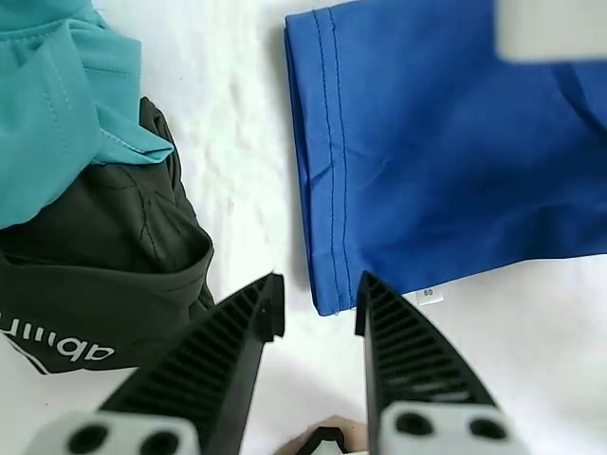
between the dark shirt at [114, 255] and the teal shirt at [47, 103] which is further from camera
the dark shirt
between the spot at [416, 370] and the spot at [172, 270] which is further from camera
the spot at [172, 270]
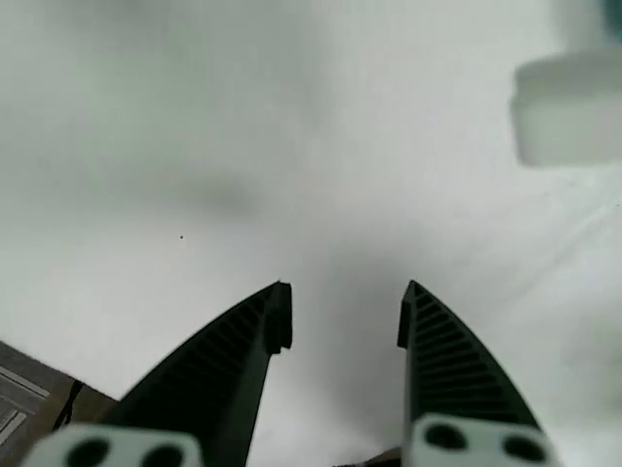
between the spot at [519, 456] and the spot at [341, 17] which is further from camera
the spot at [341, 17]
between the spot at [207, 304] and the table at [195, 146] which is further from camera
the spot at [207, 304]
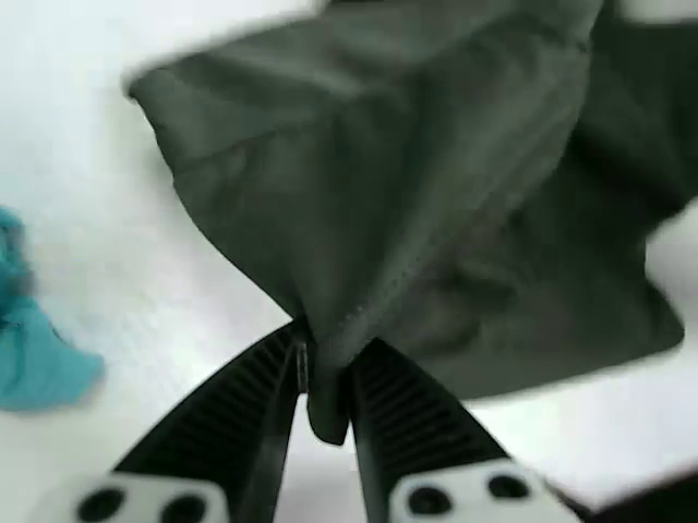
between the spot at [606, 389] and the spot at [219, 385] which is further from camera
the spot at [606, 389]
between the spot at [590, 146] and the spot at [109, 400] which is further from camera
the spot at [109, 400]
